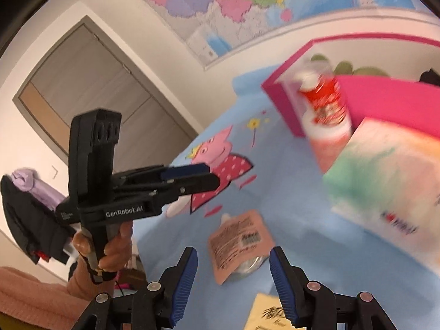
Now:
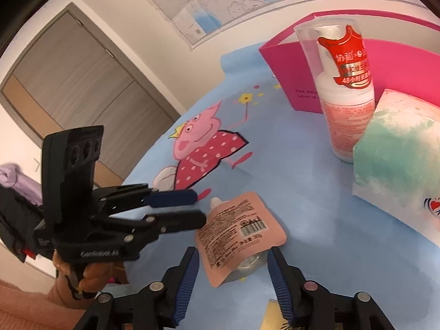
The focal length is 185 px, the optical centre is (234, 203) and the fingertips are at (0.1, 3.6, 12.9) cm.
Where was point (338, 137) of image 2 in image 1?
[321, 164]
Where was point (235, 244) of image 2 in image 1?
[236, 252]
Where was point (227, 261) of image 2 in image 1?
[229, 265]
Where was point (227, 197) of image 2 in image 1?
[234, 214]
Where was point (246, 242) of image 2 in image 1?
[244, 251]
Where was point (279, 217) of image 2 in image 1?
[272, 231]
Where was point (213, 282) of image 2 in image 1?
[218, 281]
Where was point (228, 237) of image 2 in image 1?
[231, 246]
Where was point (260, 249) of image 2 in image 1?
[254, 256]
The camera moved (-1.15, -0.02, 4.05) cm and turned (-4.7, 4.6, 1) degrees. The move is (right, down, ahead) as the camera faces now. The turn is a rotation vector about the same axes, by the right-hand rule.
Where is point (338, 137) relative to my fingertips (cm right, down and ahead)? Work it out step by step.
Same point in image 1: (321, 164)
Lens distortion: too large to triangulate
Estimated depth ≈ 12.3 cm
Right of the camera ≈ 8.3 cm
Down from the camera ≈ -5.3 cm
Offset = (right, down, depth) - fingertips = (8.3, -5.3, 12.3) - (0.1, 3.6, 12.9) = (8.2, -8.9, -0.6) cm
Would closing now pinch that exact spot? no
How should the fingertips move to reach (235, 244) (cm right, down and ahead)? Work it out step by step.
Same point in image 1: (236, 252)
Lens distortion: small
Corrected for the turn = (236, 252) rotated by (4.7, -4.6, -1) degrees = (222, 236)
Parallax in x = 222 - 235 = -13 px
Pixels from centre = 222 - 234 = -12 px
Depth = (focal length × move right - pixels from centre × move ahead) / parallax = (185 × (-1.15) - (-12) × 4.05) / (-13) = (-212.75 - (-48.6)) / (-13) = -164.15 / (-13) = 12.6 cm
Right of the camera = (x - centre x) × depth / focal length = (235 - 234) × 12.6 / 185 = 0.1 cm
Down from the camera = (y - centre y) × depth / focal length = (244 - 203) × 12.6 / 185 = 2.8 cm
Offset = (right, down, depth) - fingertips = (0.1, 2.8, 12.6) - (0.1, 3.6, 12.9) = (0.0, -0.8, -0.3) cm
Would closing now pinch that exact spot? yes
